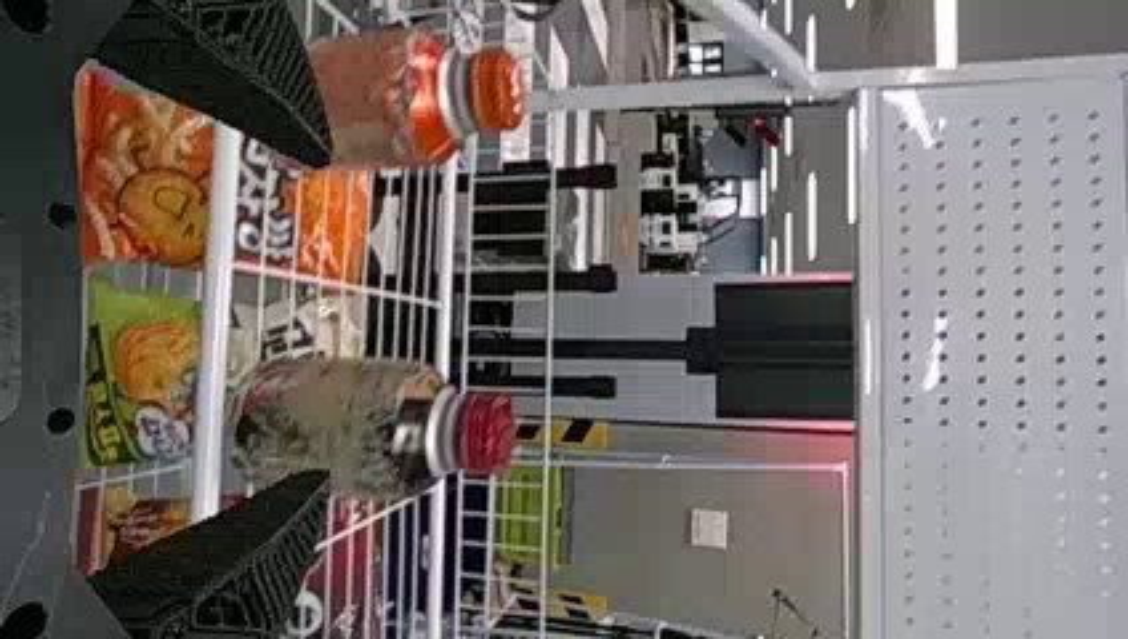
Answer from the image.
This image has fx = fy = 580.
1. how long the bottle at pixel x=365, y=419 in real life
12.8cm
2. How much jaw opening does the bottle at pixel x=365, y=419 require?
6.3cm
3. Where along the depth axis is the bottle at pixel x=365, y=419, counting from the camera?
25.2cm
